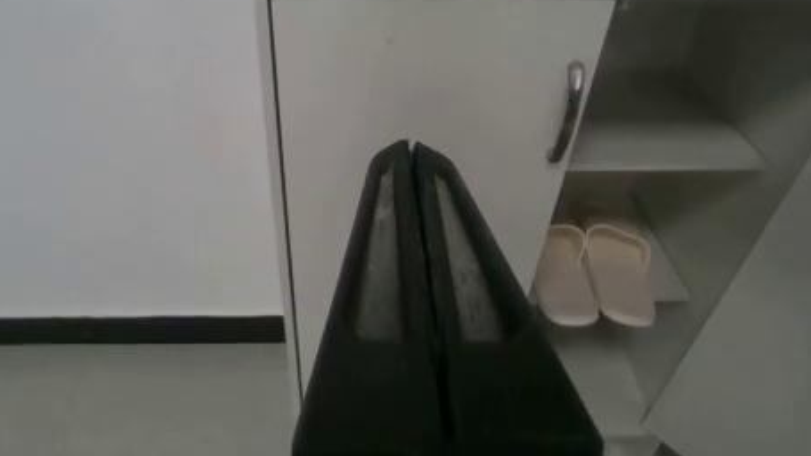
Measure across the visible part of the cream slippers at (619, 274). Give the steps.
Actual size ≈ 7.2 cm
Edge pixels: (589, 278), (648, 272)
Apparent size = √((648 - 589)² + (278 - 272)²) = 59 px
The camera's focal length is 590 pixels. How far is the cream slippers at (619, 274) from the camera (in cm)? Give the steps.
Depth = focal length · actual size / apparent size = 590 · 7.2 / 59 = 72.0 cm
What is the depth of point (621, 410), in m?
0.768
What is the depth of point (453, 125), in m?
0.416
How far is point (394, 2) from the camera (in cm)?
35.5
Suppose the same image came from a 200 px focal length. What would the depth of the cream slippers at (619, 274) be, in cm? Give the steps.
Depth = focal length · actual size / apparent size = 200 · 7.2 / 59 = 24.4 cm
